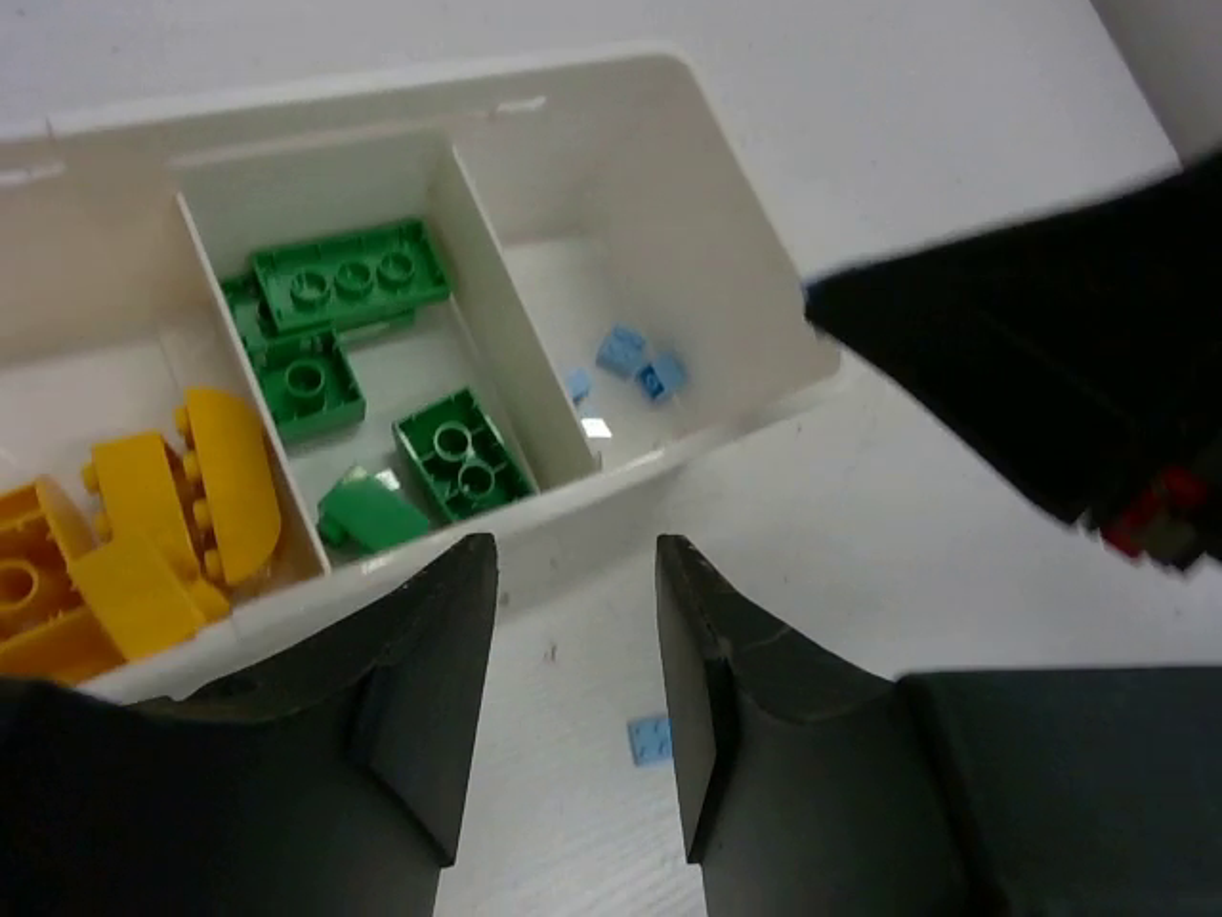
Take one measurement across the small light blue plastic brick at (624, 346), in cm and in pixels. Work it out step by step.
Actual size ~ 2.1 cm
Edge pixels: (613, 373), (632, 330)
Size in pixels = sqrt((632 - 613)**2 + (373 - 330)**2) = 47 px
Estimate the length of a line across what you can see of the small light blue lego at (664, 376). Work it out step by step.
Actual size ~ 1.9 cm
Edge pixels: (643, 390), (681, 365)
Size in pixels = sqrt((681 - 643)**2 + (390 - 365)**2) = 45 px
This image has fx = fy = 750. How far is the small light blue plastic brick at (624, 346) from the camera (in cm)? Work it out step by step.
Distance = focal length * actual size / size in pixels = 750 * 2.1 / 47 = 33.5 cm
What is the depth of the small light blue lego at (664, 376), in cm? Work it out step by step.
Distance = focal length * actual size / size in pixels = 750 * 1.9 / 45 = 31.7 cm
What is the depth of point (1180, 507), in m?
0.132
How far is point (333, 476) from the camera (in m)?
0.268
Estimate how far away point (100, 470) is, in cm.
21.7
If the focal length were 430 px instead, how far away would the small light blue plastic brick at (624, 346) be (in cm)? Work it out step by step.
Distance = focal length * actual size / size in pixels = 430 * 2.1 / 47 = 19.2 cm
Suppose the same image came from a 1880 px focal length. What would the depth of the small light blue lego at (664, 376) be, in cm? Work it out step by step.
Distance = focal length * actual size / size in pixels = 1880 * 1.9 / 45 = 79.4 cm
